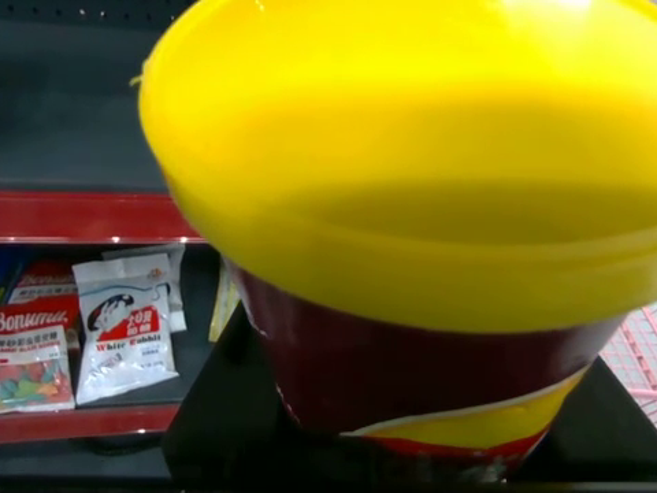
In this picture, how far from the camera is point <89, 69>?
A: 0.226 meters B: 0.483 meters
B
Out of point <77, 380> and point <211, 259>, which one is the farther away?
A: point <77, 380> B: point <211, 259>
B
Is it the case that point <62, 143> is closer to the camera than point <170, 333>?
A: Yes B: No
A
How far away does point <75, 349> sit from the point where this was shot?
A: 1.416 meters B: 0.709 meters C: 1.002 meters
B
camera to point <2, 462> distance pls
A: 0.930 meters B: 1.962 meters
A
